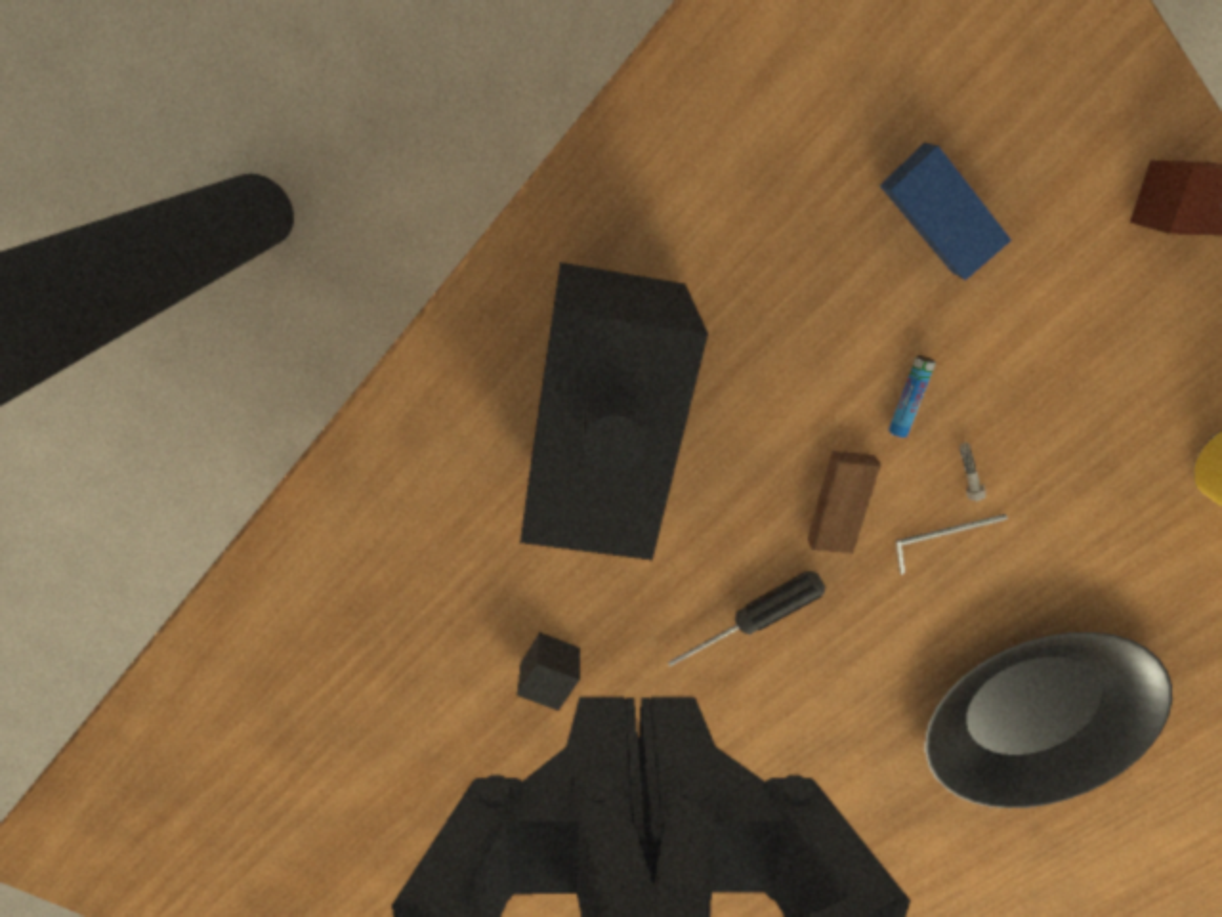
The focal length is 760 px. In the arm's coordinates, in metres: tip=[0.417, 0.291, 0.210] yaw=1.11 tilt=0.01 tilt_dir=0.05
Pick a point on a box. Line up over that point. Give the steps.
Box: pixel (594, 354)
Spot straight below the gripper: (606, 352)
Gap right in the image ≈ -0.004 m
Gap up in the image ≈ 0.000 m
Image right, in the arm's axes = (cos(yaw), sin(yaw)) = (cos(1.11), sin(1.11)) = (0.445, 0.896)
Image up, in the arm's axes = (-sin(yaw), cos(yaw)) = (-0.896, 0.445)
Move = gap right × image right + gap up × image up = -0.004 × (0.445, 0.896) + 0.000 × (-0.896, 0.445) = (-0.002, -0.004) m
New position = tip + move = (0.417, 0.291) + (-0.002, -0.004) = (0.415, 0.287) m
Length of the move = √((-0.002)² + (-0.004)²) = 0.004 m
Lined up before the move (within 0.02 m)? 0.004 < 0.02, so yes
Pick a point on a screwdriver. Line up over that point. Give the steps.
Screwdriver: pixel (770, 608)
Spot straight below the gripper: (606, 352)
Gap right in the image ≈ 0.106 m
Gap up in the image ≈ -0.184 m
Image right, in the arm's axes = (cos(yaw), sin(yaw)) = (cos(1.11), sin(1.11)) = (0.445, 0.896)
Image up, in the arm's axes = (-sin(yaw), cos(yaw)) = (-0.896, 0.445)
Move = gap right × image right + gap up × image up = 0.106 × (0.445, 0.896) + (-0.184) × (-0.896, 0.445) = (0.212, 0.013) m
New position = tip + move = (0.417, 0.291) + (0.212, 0.013) = (0.629, 0.304) m
Length of the move = √(0.212² + 0.013²) = 0.212 m
Lined up before the move (within 0.02 m)? 0.212 ≥ 0.02, so no
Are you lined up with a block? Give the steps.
Block: pixel (946, 211)
Spot straight below the gripper: (606, 352)
Gap right in the image ≈ 0.159 m
Gap up in the image ≈ 0.049 m
Image right, in the arm's axes = (cos(yaw), sin(yaw)) = (cos(1.11), sin(1.11)) = (0.445, 0.896)
Image up, in the arm's axes = (-sin(yaw), cos(yaw)) = (-0.896, 0.445)
Move = gap right × image right + gap up × image up = 0.159 × (0.445, 0.896) + 0.049 × (-0.896, 0.445) = (0.027, 0.164) m
New position = tip + move = (0.417, 0.291) + (0.027, 0.164) = (0.444, 0.455) m
Length of the move = √(0.027² + 0.164²) = 0.166 m
Lined up (within 0.02 m)? 0.166 ≥ 0.02, so no
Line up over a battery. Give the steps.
Battery: pixel (911, 396)
Spot straight below the gripper: (606, 352)
Gap right in the image ≈ 0.165 m
Gap up in the image ≈ -0.047 m
Image right, in the arm's axes = (cos(yaw), sin(yaw)) = (cos(1.11), sin(1.11)) = (0.445, 0.896)
Image up, in the arm's axes = (-sin(yaw), cos(yaw)) = (-0.896, 0.445)
Move = gap right × image right + gap up × image up = 0.165 × (0.445, 0.896) + (-0.047) × (-0.896, 0.445) = (0.116, 0.127) m
New position = tip + move = (0.417, 0.291) + (0.116, 0.127) = (0.533, 0.418) m
Length of the move = √(0.116² + 0.127²) = 0.172 m
Lined up before the move (within 0.02 m)? 0.172 ≥ 0.02, so no
